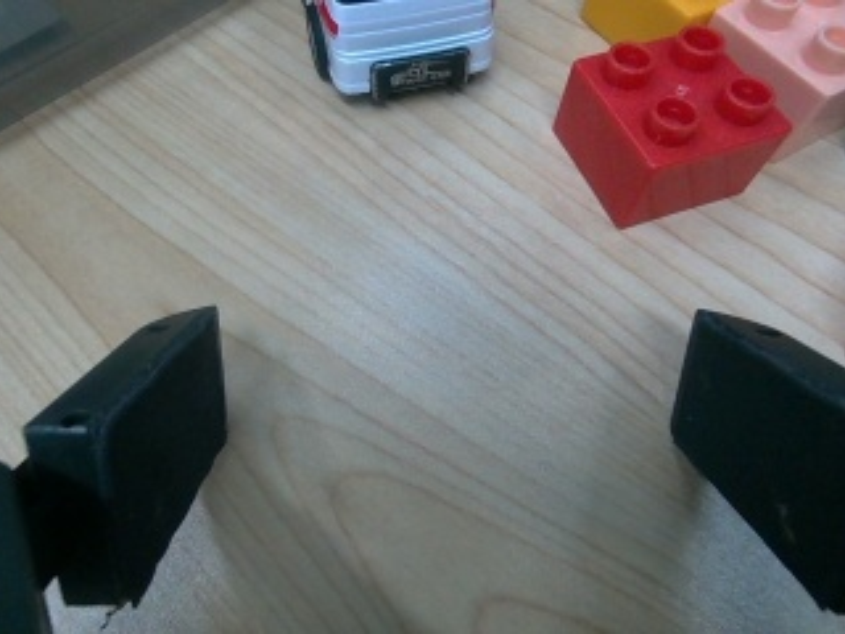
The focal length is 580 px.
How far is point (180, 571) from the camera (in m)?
0.091
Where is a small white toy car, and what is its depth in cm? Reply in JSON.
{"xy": [394, 46], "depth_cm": 12.7}
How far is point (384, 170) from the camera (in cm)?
12.9
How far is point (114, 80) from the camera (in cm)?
14.2
